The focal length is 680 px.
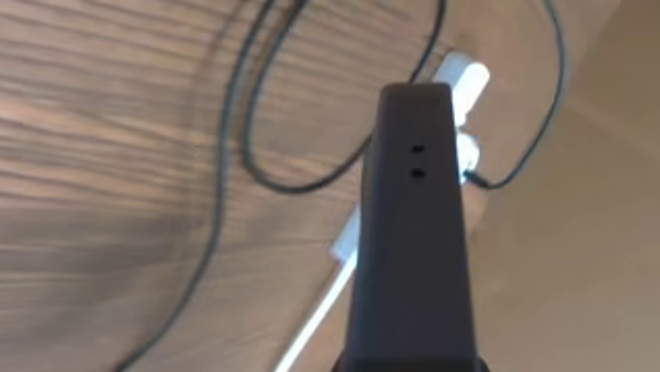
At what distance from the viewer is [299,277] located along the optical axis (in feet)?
1.914

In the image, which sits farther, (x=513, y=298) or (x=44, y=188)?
(x=513, y=298)

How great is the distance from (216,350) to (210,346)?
0.016 m

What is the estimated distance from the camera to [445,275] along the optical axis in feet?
0.282

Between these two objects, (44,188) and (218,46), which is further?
(218,46)

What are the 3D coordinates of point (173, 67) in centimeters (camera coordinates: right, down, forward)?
(-7.3, -5.7, 33.1)

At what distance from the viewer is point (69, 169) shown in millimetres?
323

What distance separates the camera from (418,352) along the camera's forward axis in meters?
0.077

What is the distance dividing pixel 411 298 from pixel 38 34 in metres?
0.233

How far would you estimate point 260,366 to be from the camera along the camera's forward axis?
0.633m

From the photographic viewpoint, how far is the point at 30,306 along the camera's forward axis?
1.175 feet

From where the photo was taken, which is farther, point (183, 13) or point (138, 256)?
point (138, 256)

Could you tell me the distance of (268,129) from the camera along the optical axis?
42.1 cm

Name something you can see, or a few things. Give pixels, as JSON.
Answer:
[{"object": "thick white cord", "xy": [283, 368]}]

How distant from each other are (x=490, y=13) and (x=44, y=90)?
392 millimetres

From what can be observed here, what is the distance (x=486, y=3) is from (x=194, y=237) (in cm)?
30.7

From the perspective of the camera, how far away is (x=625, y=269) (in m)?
0.838

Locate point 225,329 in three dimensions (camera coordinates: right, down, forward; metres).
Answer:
(-0.077, 0.107, 0.534)
